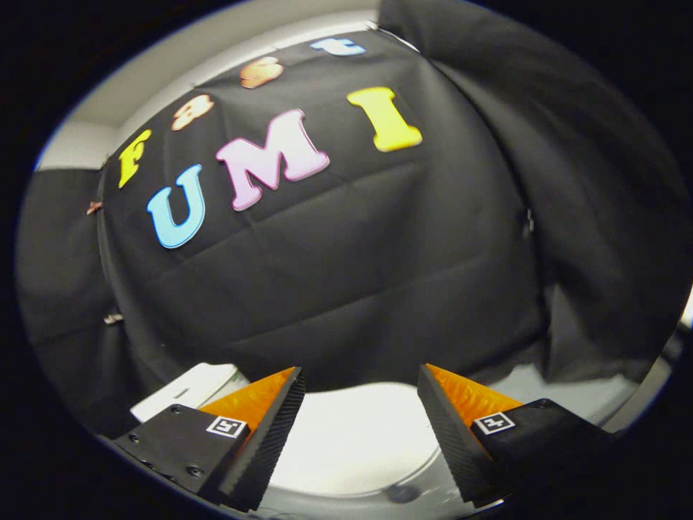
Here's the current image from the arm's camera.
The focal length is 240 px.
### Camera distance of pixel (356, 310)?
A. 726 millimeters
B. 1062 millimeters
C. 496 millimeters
A

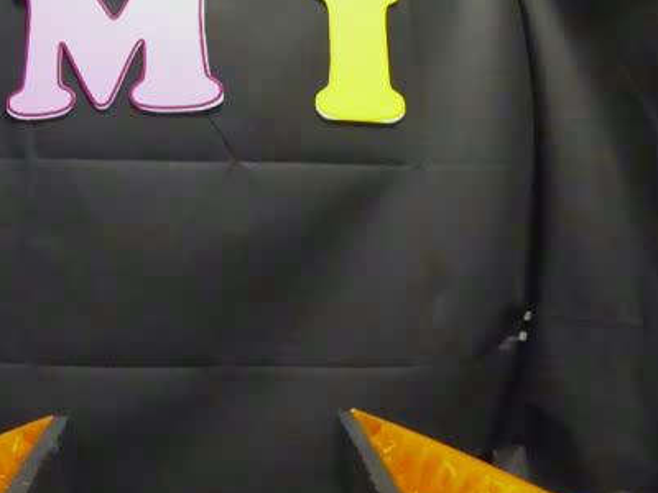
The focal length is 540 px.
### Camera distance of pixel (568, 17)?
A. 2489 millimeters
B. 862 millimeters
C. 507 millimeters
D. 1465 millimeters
B

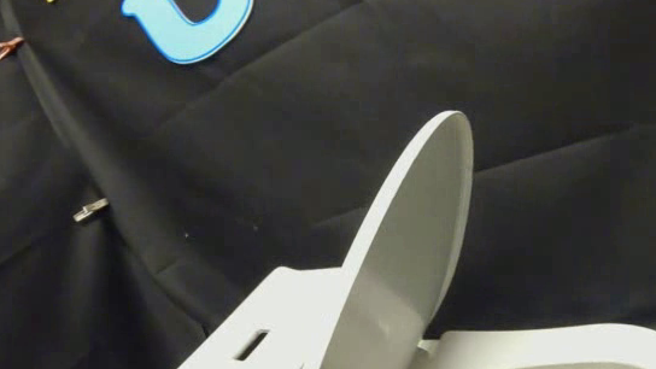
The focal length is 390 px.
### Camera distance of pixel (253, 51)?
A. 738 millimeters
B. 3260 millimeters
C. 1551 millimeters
A

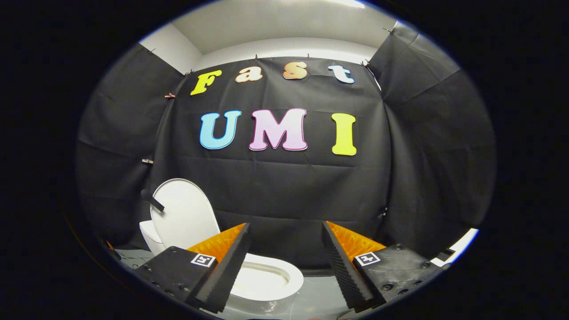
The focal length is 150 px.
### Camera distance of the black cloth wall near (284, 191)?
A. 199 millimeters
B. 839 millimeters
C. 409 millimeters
B

